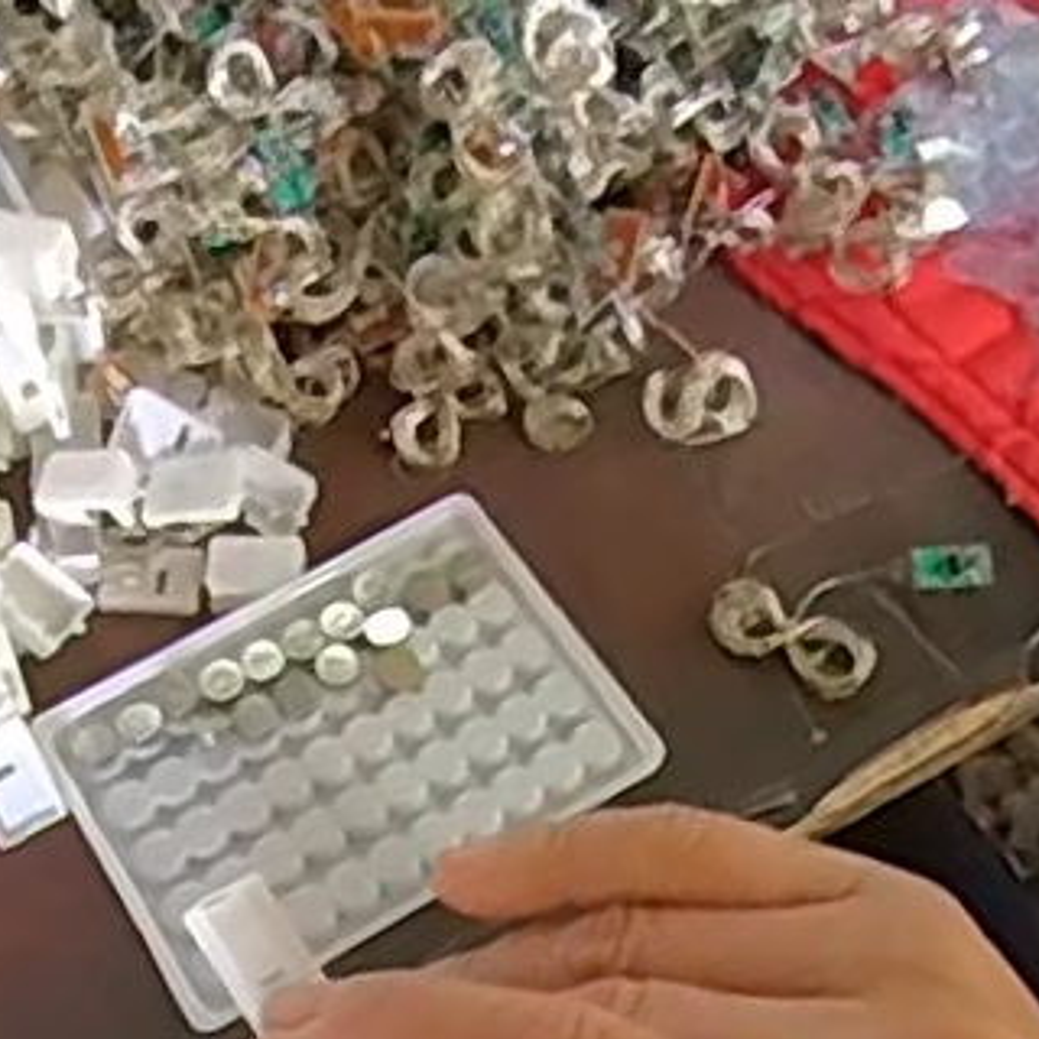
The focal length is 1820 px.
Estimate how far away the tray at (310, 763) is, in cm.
45.0
